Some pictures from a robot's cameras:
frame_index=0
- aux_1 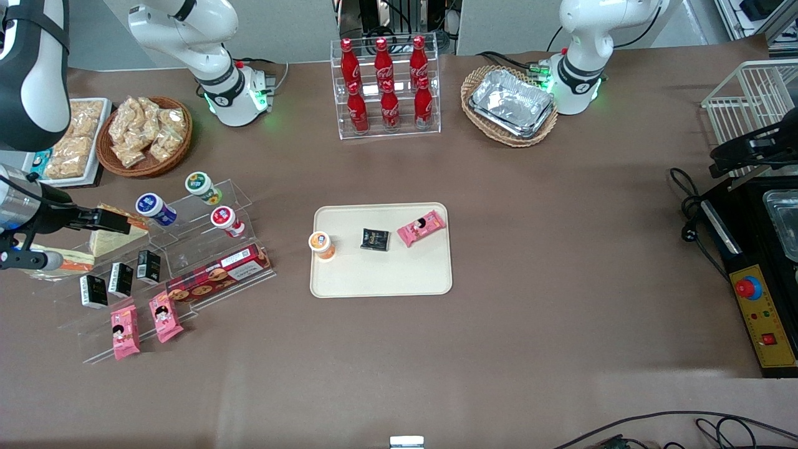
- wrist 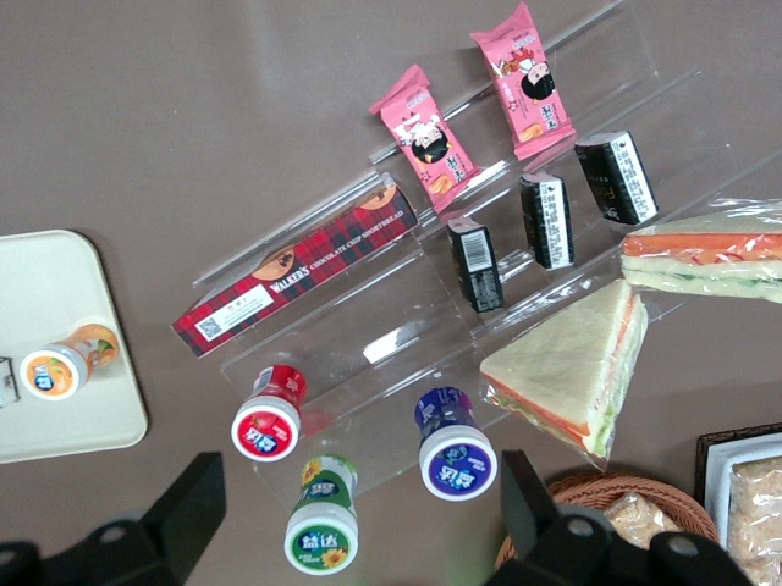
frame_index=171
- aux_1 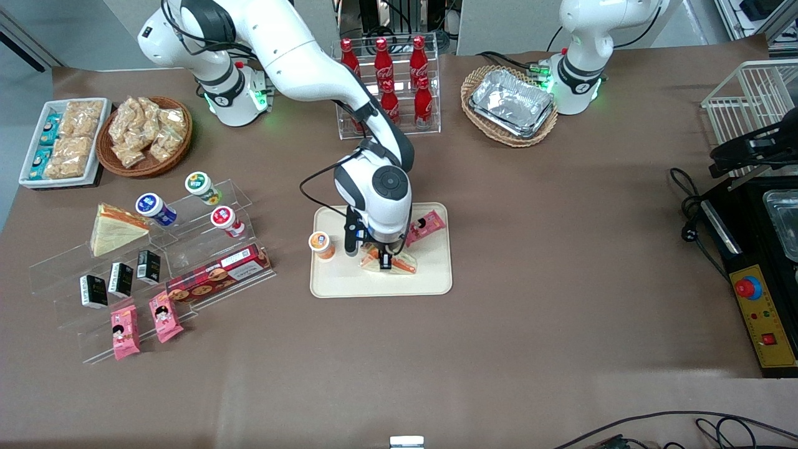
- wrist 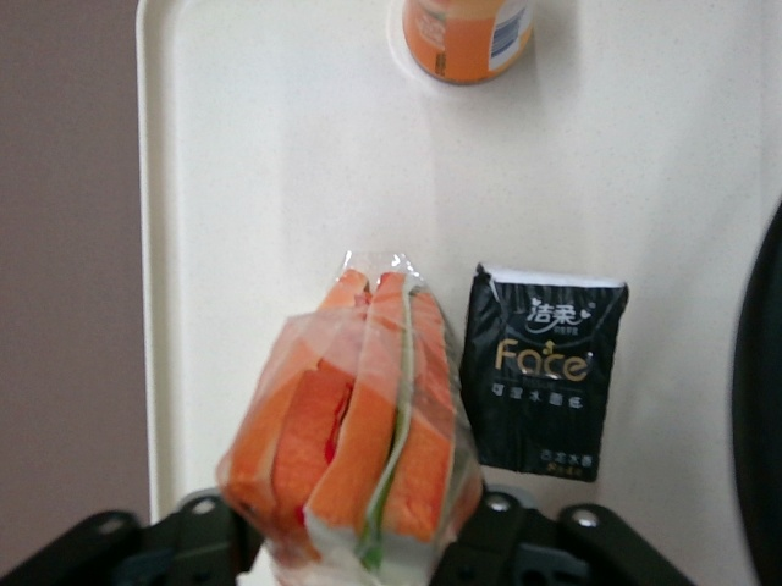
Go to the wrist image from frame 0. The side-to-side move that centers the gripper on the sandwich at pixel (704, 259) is 23.0 centimetres right.
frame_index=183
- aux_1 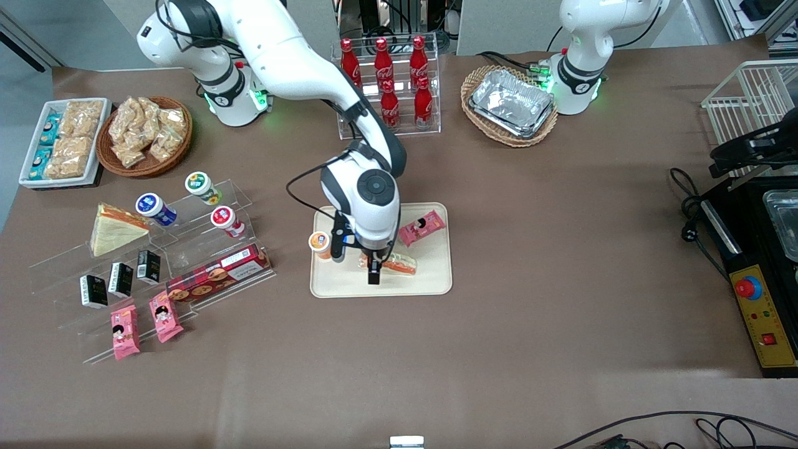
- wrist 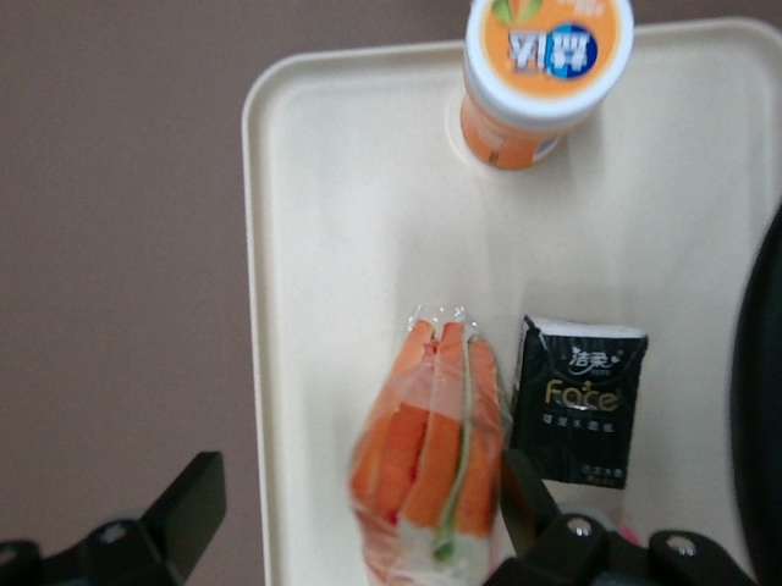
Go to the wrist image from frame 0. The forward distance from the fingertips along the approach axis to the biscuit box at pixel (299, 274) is 26.4 centimetres.
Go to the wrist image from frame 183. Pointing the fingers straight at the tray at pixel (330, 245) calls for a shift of 2.5 centimetres left and 6.6 centimetres up.
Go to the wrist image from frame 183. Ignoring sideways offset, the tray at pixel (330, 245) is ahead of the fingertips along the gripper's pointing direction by 9.9 centimetres.
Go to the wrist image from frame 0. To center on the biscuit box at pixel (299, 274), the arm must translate left.
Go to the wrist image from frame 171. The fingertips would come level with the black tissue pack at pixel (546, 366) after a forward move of 1.0 centimetres.
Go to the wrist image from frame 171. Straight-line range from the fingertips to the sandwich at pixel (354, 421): 5.7 centimetres.
